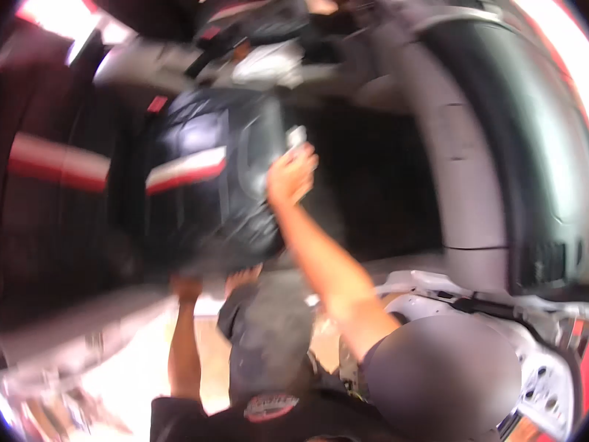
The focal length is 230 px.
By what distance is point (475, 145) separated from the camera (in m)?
0.265

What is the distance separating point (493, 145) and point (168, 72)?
0.772 metres

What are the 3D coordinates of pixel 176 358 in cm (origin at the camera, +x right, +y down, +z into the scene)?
(-24.9, 29.0, 36.6)

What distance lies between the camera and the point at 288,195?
483mm

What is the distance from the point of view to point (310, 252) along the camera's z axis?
34.6cm

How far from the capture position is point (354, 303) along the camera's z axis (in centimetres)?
26.8

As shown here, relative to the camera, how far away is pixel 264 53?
1.731ft

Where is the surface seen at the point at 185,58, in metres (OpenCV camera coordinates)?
(-0.320, -0.484, 0.485)

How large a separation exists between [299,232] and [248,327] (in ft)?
0.606

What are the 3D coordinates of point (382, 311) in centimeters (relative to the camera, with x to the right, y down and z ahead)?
(11.4, 11.6, 26.2)

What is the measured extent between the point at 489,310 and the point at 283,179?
0.565 metres

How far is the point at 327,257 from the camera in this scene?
0.331 m

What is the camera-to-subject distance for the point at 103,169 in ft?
1.286

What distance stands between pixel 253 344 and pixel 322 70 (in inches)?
25.70

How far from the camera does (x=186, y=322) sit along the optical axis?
19.41 inches

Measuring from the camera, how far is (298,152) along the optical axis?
1.612ft

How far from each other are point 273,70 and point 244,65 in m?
0.098

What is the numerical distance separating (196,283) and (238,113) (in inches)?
17.64
